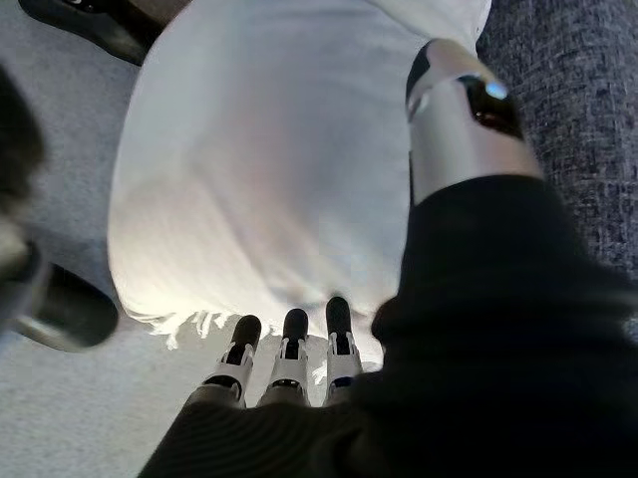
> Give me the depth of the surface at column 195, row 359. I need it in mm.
About 382 mm.
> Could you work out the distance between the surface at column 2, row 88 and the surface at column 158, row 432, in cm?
I'd say 42.4 cm.
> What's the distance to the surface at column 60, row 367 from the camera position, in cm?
That's 31.9 cm.
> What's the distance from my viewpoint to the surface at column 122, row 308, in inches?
The depth is 13.9 in.
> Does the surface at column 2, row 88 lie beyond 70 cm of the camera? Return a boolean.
False
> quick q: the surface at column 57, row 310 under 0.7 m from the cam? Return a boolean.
True
